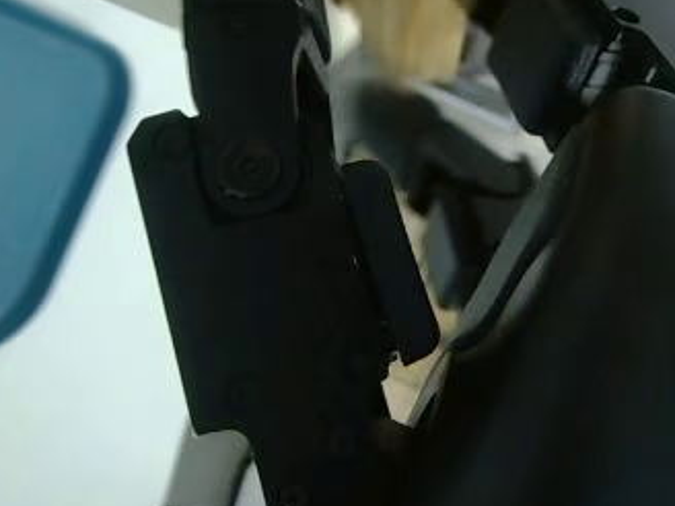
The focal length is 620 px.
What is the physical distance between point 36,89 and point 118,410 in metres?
0.299

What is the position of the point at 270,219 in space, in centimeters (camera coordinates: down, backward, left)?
(-0.4, -7.7, 0.8)

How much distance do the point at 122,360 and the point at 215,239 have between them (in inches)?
17.62

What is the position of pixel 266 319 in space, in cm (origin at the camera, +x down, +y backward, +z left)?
(0.8, -7.6, 0.8)

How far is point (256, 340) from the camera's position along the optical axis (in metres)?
0.076

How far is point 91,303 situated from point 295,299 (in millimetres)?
377

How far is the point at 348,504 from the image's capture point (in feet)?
0.236

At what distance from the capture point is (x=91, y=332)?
43.6 centimetres

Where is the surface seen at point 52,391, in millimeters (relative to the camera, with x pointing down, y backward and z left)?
(88, -429, 179)

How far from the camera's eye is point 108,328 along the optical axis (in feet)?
1.489

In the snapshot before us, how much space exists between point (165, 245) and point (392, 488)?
0.128 ft

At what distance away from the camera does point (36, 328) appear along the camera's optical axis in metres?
0.385

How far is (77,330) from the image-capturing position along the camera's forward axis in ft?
1.387

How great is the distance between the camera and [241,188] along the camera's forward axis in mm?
77

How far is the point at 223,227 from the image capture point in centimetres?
7.8

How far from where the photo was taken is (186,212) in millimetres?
78
